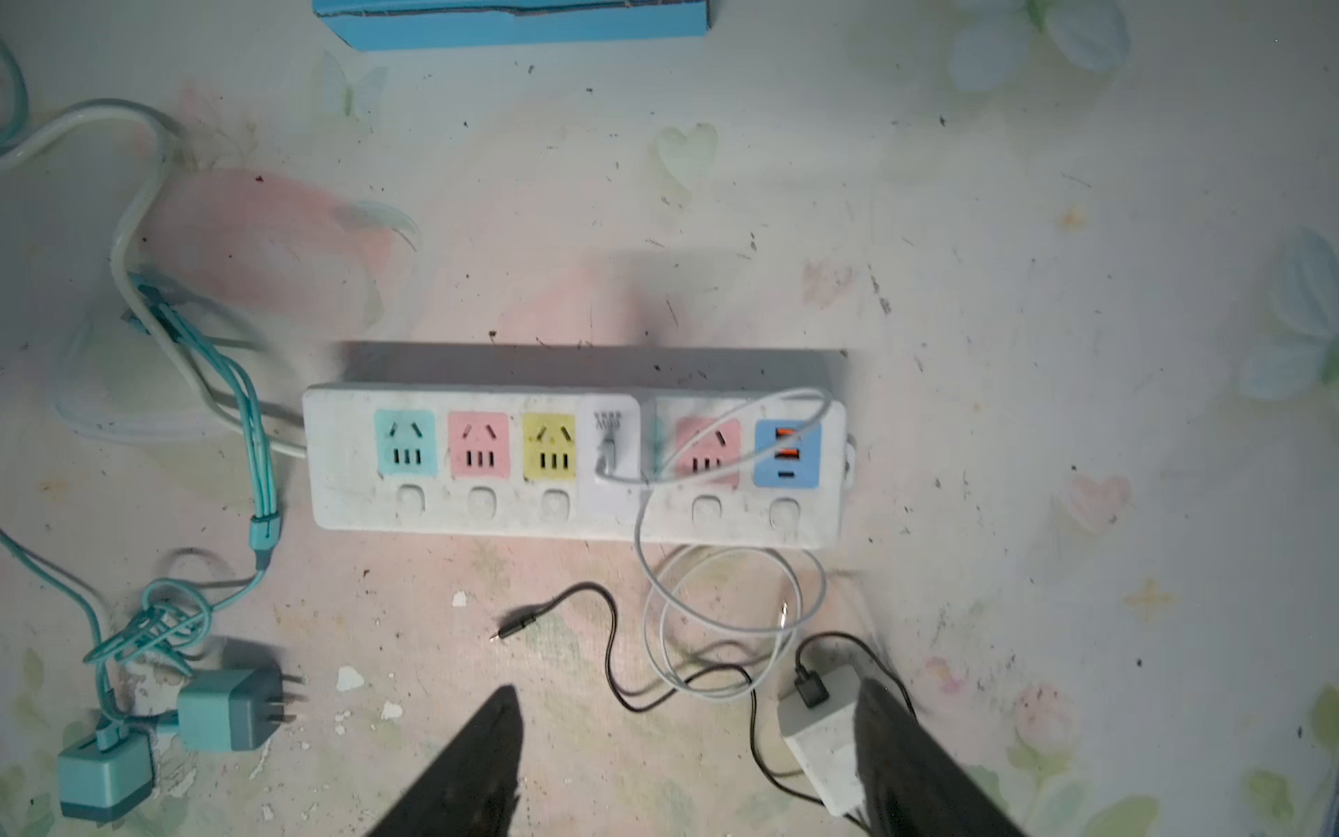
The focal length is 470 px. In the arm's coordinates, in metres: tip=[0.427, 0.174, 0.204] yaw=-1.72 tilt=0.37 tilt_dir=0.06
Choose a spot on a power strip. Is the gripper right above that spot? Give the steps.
Power strip: at (448, 460)
Spot straight below the gripper: (702, 499)
Error right in the picture ~ -0.142 m
Error up in the picture ~ 0.018 m
Picture right, in the arm's axes = (cos(yaw), sin(yaw)) = (cos(-1.72), sin(-1.72)) = (-0.149, -0.989)
Picture up, in the arm's axes = (-sin(yaw), cos(yaw)) = (0.989, -0.149)
Move = error right * picture right + error up * picture up = -0.142 * (-0.149, -0.989) + 0.018 * (0.989, -0.149) = (0.039, 0.138) m
Target = tip + move = (0.427, 0.174) + (0.039, 0.138) = (0.466, 0.312) m
Length of the move = sqrt(0.039**2 + 0.138**2) = 0.143 m
Lined up (within 0.02 m)? 0.143 >= 0.02, so no
